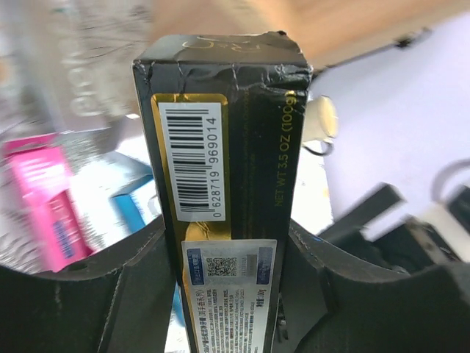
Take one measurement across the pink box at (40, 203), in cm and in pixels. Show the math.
Actual size ≈ 3.9 cm
Opposite edges: (26, 209), (68, 193)
Size in pixels = √((68 − 26)² + (209 − 193)²) = 45 px
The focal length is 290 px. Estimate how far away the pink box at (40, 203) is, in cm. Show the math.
Distance = focal length × actual size / size in pixels = 290 × 3.9 / 45 = 25.1 cm
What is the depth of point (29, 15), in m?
0.233
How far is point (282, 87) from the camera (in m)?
0.074
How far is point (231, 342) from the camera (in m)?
0.141
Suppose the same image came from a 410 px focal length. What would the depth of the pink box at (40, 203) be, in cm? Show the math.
Distance = focal length × actual size / size in pixels = 410 × 3.9 / 45 = 35.5 cm
